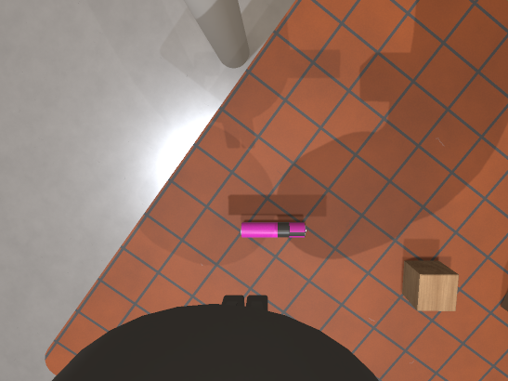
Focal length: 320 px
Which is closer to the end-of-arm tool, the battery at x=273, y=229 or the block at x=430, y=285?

battery

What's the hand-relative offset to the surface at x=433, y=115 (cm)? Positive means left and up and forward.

-12.1, 8.5, 9.6

